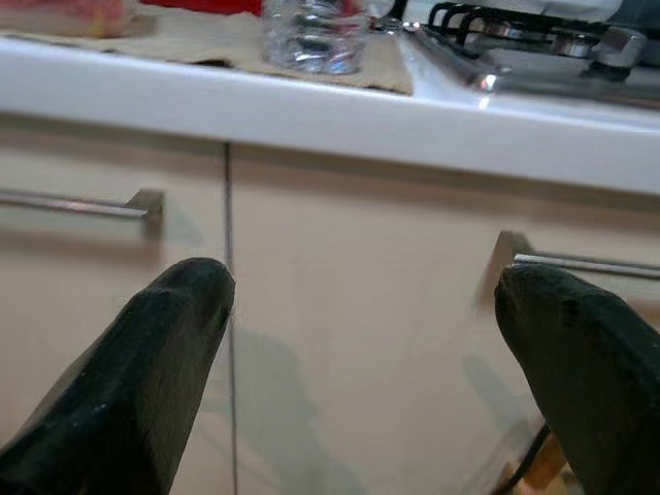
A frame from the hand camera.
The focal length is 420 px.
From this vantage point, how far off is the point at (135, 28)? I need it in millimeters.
293 millimeters

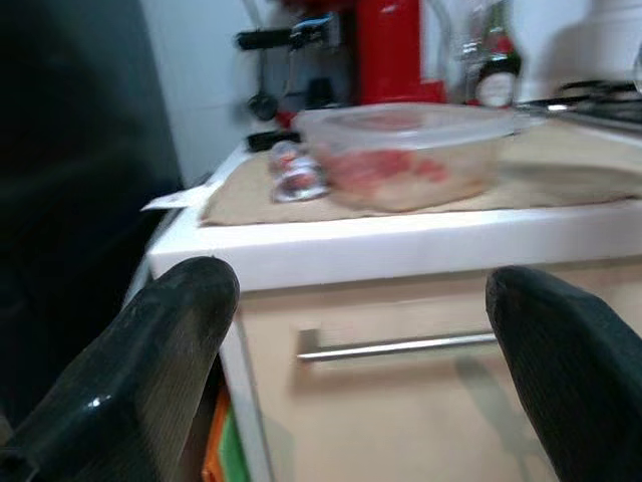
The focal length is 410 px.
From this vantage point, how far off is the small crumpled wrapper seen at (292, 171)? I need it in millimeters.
331 millimeters

